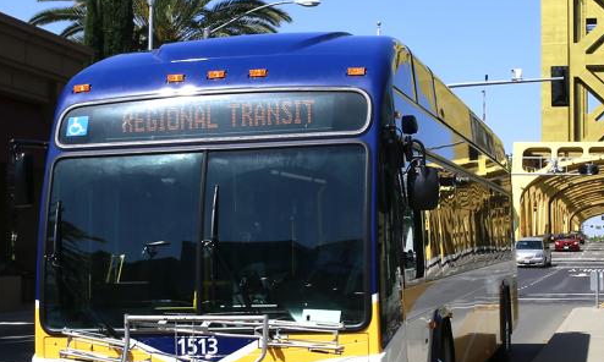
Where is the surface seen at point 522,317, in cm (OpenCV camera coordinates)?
(507, 313, 2643)

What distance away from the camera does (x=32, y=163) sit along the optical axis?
8.51 m

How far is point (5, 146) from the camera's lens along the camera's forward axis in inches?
1111

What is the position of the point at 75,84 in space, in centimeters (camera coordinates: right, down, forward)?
(-168, -71, 856)

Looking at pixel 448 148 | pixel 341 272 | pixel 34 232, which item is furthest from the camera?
pixel 34 232

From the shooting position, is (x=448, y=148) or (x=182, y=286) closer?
(x=182, y=286)

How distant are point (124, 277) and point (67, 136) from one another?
3.76 feet

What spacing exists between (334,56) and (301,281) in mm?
1678

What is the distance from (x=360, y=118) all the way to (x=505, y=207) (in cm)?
934

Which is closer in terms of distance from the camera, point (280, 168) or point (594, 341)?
point (280, 168)

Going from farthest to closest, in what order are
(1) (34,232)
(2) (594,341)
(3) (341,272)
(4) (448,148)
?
(1) (34,232) → (2) (594,341) → (4) (448,148) → (3) (341,272)

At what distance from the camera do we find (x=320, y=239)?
765cm

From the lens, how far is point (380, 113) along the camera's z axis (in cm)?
789

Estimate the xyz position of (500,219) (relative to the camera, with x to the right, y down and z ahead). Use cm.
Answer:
(276, 53, 1596)

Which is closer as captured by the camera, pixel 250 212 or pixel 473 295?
pixel 250 212

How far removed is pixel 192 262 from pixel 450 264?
11.4 feet

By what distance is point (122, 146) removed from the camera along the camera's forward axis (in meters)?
8.10

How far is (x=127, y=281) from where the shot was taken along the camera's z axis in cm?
783

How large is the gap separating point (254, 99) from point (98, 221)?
137 cm

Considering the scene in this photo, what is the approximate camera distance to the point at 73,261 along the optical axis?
7979 millimetres

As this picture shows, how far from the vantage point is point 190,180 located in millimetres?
7907

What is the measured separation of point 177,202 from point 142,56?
1453 mm

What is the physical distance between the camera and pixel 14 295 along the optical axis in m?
27.0
